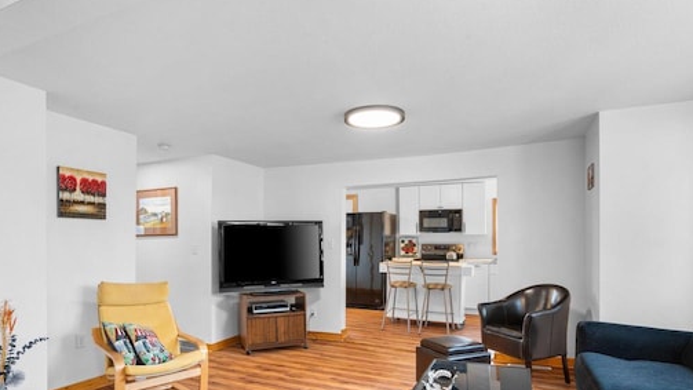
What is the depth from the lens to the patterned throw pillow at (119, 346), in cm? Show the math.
Opposite edges: (110, 322), (129, 365)
True size across the line of sight ~ 35.4 cm
Size in pixels = sqrt((129 - 110)**2 + (365 - 322)**2) = 47 px
Focal length ~ 410 px
Depth = focal length * true size / size in pixels = 410 * 35.4 / 47 = 308.8 cm
